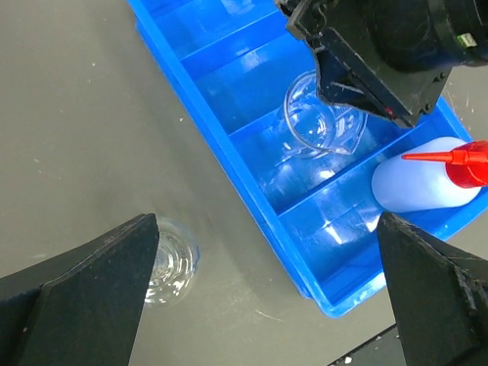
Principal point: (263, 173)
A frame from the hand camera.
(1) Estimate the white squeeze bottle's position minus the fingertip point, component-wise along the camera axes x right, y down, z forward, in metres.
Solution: (0.140, -0.020, 0.147)
